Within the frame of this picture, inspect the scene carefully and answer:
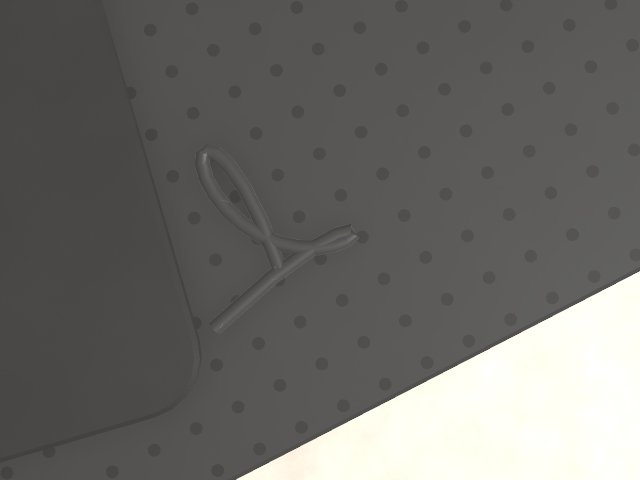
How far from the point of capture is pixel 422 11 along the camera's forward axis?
36.7 centimetres

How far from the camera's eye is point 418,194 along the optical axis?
0.37 m

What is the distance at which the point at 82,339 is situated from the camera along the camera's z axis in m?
0.36

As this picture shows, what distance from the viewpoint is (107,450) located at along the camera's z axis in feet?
1.20

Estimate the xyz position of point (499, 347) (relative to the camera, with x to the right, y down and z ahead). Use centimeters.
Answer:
(24.5, 14.7, 119.1)

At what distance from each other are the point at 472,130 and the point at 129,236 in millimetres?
149

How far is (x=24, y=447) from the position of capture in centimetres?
35.5

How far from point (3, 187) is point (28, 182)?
0.41 inches

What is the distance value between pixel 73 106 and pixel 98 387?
0.12m

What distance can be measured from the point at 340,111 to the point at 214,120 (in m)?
0.05

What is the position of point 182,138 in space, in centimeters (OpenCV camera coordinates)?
(-5.8, -4.3, 36.7)

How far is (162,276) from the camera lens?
1.168 feet

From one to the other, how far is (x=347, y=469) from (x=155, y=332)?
0.88 metres

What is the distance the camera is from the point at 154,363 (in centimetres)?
35.6

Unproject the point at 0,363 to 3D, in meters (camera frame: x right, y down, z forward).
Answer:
(-0.130, 0.050, 0.356)

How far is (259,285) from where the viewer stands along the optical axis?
14.17 inches

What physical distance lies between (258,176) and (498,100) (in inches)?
4.16

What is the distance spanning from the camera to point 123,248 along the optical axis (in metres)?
0.36
